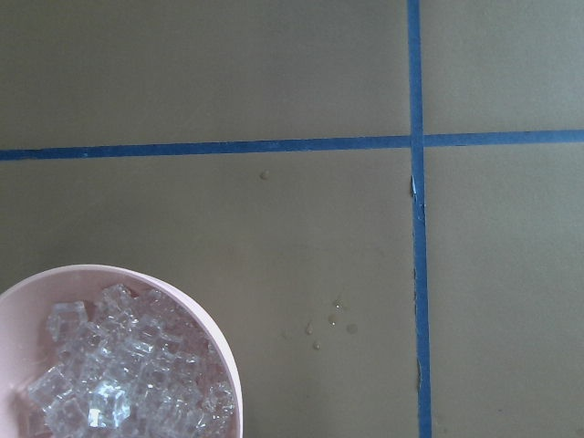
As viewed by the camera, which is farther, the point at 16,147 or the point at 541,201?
the point at 16,147

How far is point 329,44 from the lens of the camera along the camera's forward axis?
0.36 m

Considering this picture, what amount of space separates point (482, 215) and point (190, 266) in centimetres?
25.0

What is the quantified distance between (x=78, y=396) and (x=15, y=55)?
308mm

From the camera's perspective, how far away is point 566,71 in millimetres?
347

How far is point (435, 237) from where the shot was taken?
351 mm

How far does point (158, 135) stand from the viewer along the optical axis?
0.37 m

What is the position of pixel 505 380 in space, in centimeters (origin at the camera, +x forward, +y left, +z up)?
(34.3, -17.3, -13.3)

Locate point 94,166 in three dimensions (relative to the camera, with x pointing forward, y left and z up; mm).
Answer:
(377, 178, 46)

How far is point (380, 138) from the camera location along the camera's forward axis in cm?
35.7

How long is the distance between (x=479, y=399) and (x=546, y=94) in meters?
0.26

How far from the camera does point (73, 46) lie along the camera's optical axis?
0.38 metres

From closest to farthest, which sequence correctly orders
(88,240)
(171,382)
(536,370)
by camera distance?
(171,382)
(536,370)
(88,240)

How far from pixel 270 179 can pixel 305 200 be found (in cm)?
3.5

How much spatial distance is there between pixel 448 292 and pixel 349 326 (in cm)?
8.7

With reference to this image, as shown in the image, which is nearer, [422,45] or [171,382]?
[171,382]

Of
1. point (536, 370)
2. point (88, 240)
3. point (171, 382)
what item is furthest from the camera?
point (88, 240)

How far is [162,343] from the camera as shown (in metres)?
0.32

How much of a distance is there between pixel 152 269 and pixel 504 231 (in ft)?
0.98

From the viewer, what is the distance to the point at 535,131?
0.35 metres

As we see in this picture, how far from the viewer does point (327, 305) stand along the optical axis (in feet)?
1.17

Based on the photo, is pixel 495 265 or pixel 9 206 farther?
pixel 9 206

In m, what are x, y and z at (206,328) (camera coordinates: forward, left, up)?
(0.268, 0.055, -0.070)
